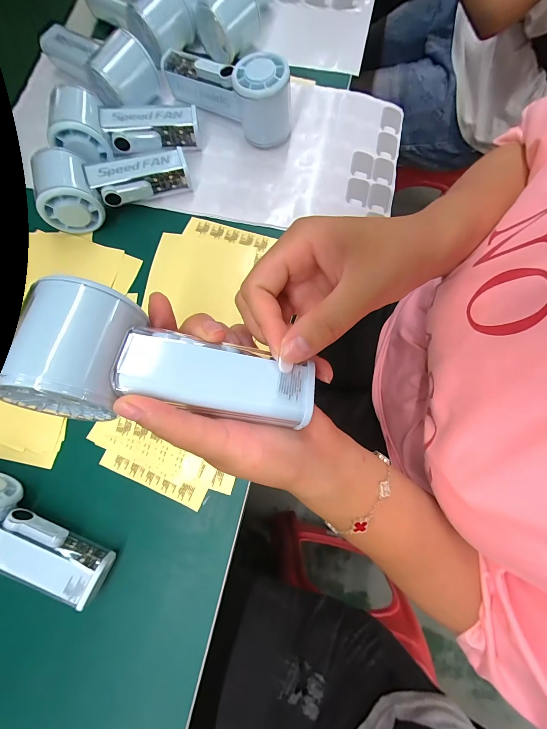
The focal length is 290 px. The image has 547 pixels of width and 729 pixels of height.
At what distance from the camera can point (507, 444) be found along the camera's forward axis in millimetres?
174

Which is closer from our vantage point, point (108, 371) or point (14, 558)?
point (108, 371)

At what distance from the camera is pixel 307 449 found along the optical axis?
0.550 feet

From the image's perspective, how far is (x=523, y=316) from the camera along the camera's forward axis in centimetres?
17.0

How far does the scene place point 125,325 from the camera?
0.149 metres

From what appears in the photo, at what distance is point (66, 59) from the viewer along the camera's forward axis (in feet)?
1.143

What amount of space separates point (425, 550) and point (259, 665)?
329 millimetres

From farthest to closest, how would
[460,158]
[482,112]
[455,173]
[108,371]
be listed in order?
1. [455,173]
2. [460,158]
3. [482,112]
4. [108,371]

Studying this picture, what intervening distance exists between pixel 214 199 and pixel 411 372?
296 mm

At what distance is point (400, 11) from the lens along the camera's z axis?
61.7cm

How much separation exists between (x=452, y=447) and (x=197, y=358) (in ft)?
0.592

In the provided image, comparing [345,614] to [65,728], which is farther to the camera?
[345,614]

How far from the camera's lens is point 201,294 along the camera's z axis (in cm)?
31.7

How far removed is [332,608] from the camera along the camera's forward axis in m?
0.429

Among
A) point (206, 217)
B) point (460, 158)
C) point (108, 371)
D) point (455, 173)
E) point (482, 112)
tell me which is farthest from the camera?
point (455, 173)

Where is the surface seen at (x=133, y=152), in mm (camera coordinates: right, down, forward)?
(-157, -239, 330)

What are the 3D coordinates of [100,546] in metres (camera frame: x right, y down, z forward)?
(-0.154, 0.161, 0.260)

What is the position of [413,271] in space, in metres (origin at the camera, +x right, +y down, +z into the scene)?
(0.076, -0.051, 0.160)

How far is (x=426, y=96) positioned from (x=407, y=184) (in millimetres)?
194

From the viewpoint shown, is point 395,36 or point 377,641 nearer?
point 377,641

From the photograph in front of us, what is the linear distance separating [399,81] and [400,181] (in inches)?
7.37

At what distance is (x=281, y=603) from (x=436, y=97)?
2.893 ft

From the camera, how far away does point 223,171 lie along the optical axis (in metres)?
0.338
